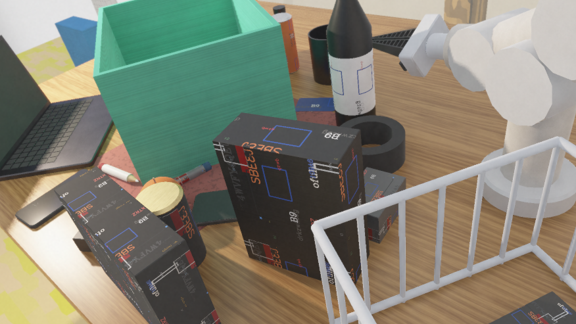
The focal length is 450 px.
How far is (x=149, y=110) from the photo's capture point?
725 millimetres

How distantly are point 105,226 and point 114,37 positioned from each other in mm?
655

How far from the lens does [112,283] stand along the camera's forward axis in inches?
24.83

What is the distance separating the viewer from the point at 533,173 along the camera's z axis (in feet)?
1.928

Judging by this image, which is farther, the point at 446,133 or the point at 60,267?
the point at 446,133

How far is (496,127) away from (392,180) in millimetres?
270

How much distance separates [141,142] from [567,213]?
64.9 cm

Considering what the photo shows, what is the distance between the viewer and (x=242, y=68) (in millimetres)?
737

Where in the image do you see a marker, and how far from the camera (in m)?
(118, 173), 0.822 m

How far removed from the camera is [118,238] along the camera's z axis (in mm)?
463

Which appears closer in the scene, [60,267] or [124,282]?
[124,282]

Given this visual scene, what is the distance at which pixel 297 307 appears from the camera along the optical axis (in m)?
0.552

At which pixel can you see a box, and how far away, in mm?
(139,252), 442 mm

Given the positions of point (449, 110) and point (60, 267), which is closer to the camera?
point (60, 267)

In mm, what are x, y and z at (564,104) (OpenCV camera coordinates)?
(311, -65, 504)

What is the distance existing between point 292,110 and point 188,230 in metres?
0.320

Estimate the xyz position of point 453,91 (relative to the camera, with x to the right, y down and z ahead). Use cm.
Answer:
(33.1, -14.2, 89.4)

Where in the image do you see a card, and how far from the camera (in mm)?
(315,104), 934 mm

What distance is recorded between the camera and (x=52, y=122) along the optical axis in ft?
3.403

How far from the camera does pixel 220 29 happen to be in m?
1.084
